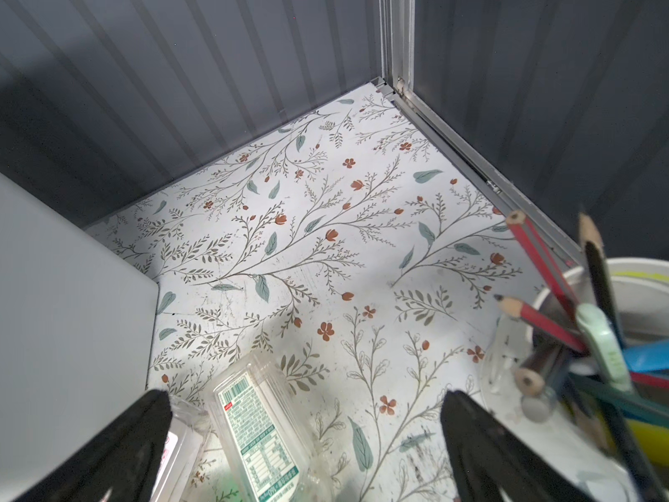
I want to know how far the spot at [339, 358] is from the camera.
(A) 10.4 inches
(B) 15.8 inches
(A)
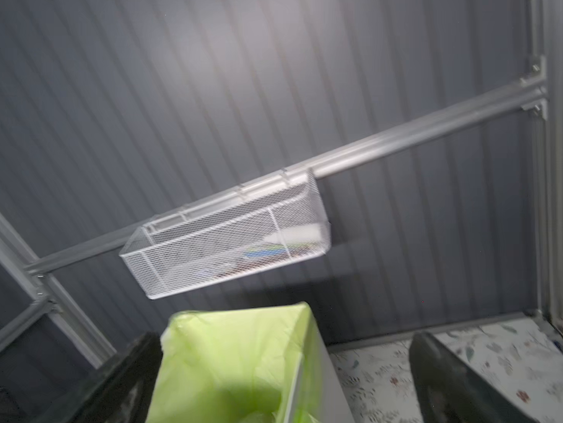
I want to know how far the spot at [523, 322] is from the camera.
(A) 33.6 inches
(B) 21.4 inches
(B)
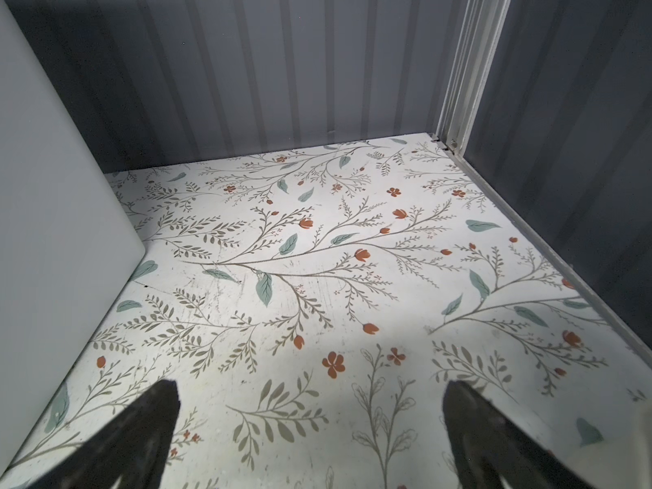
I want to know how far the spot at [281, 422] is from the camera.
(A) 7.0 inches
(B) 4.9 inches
(A)
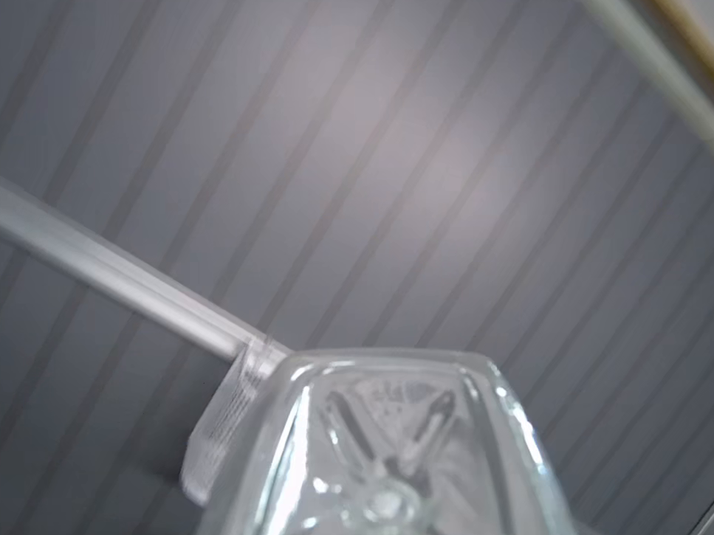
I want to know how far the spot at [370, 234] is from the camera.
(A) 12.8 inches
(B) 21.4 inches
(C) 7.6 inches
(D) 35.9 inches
(B)
